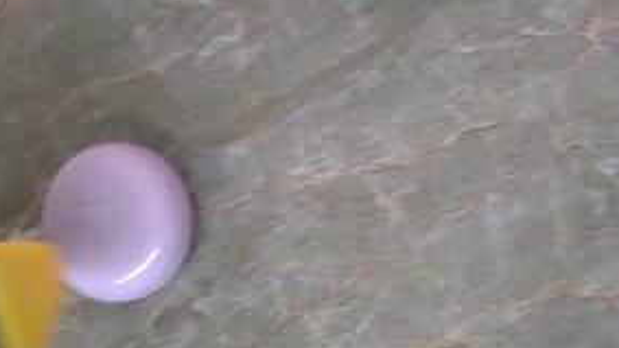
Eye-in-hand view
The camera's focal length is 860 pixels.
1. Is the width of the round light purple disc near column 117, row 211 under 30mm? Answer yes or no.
No
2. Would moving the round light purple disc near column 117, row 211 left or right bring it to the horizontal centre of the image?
Right
